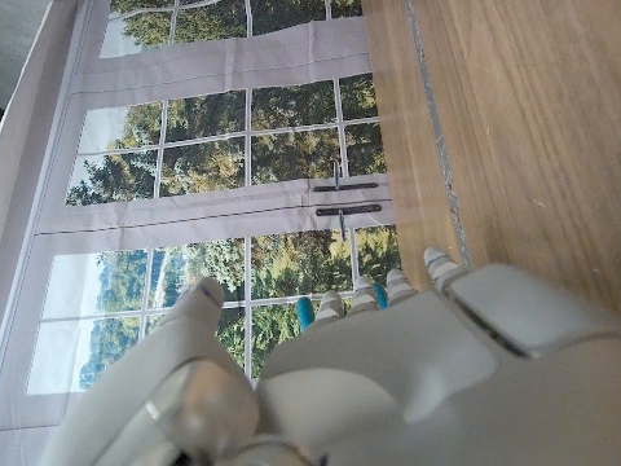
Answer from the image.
What distance is the spot at <509, 187> from the camera at, in m? Leave out the unit. Answer: 0.179
What distance is the spot at <408, 69> from the camera at, in m? Leave out the unit. Answer: 0.367
Give me the depth of the spot at <31, 163>. (Unit: m) Leave out the unit. Answer: 0.663
Can you tell me which is farther away, the spot at <278, 232> or the spot at <123, 163>? Answer: spot at <123, 163>
Depth to the spot at <71, 373>, please. (Unit: m) Leave out the unit. Answer: 0.510
Depth reading at the spot at <247, 313>, in m? Leave out the unit. Answer: 0.515
What's the length of the vector from the spot at <123, 163> to the spot at <509, 187>, in m? Leave out the unit. Answer: 0.718
How far is it from the spot at <31, 163> over to the spot at <71, 373>, in m? Leave out the unit. Answer: 0.452
